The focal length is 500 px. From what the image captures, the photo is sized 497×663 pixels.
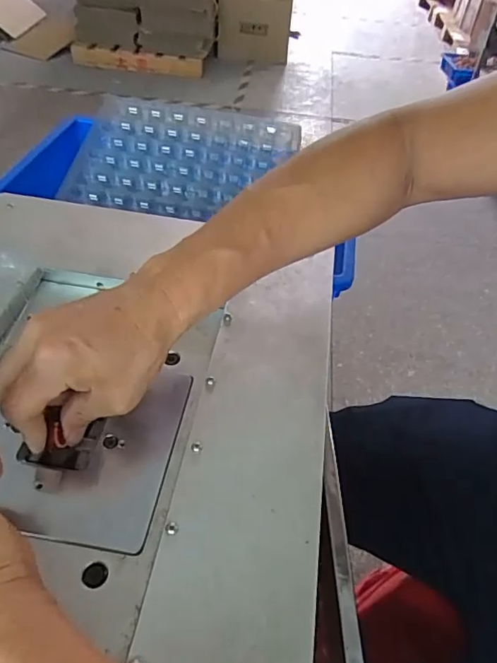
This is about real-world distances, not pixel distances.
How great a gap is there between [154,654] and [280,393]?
179 millimetres

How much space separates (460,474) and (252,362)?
290 millimetres

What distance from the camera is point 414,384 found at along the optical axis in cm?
134.9

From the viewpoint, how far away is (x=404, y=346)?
1.43 m

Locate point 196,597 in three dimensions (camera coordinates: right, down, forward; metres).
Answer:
(-0.028, 0.141, 0.267)

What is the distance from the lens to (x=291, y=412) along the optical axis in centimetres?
35.4

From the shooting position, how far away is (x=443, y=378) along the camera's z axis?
1.35 meters

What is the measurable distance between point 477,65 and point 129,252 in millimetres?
2579

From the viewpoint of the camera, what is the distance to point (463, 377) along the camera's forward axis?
1.35 m

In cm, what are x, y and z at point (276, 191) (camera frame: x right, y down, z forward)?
(2.0, -9.8, 35.2)

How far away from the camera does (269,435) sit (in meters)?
0.34

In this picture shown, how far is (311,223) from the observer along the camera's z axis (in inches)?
13.85

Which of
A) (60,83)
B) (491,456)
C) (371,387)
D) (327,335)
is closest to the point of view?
(327,335)

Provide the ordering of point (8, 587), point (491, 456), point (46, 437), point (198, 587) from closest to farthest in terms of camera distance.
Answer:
point (8, 587)
point (198, 587)
point (46, 437)
point (491, 456)

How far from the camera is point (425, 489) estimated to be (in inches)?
20.90

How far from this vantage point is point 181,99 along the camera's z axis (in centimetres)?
252.8

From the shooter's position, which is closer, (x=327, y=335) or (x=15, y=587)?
(x=15, y=587)

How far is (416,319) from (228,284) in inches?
52.50

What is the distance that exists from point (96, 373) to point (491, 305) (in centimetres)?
156.0

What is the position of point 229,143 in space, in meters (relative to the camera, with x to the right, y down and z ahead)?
(-0.027, -0.260, 0.694)

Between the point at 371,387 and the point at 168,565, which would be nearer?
the point at 168,565

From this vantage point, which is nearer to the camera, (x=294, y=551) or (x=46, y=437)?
(x=294, y=551)

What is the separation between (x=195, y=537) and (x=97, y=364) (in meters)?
0.12
